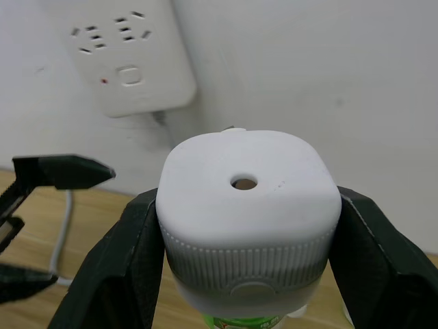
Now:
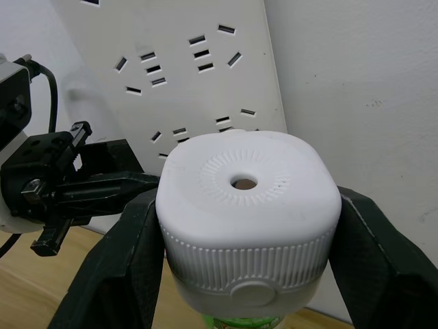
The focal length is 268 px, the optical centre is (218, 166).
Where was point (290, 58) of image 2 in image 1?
out of view
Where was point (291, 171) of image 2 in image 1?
moved
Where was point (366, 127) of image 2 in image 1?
[246, 19]
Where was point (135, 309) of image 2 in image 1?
on the gripper
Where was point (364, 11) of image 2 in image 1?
out of view
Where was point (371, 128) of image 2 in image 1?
[250, 20]
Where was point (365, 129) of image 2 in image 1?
[246, 22]
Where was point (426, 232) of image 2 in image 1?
[309, 116]
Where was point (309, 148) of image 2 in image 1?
on the gripper
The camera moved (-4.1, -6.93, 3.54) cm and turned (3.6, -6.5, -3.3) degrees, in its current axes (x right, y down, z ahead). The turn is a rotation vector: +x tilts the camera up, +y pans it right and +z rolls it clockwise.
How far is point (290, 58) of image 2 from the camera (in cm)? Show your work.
In image 1: out of view, so can't triangulate
Depth ~ 14.5 cm
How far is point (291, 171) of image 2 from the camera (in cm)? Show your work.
In image 1: it moved, so can't triangulate
Depth ~ 8.6 cm
